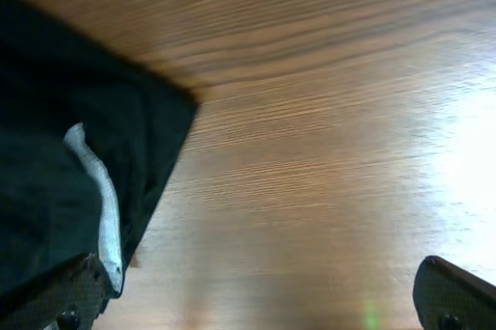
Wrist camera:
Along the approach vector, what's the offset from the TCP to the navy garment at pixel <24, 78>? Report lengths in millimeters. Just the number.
148
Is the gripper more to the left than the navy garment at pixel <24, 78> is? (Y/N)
N
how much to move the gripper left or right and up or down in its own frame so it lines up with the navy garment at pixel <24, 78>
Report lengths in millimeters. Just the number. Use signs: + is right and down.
(-156, -21)
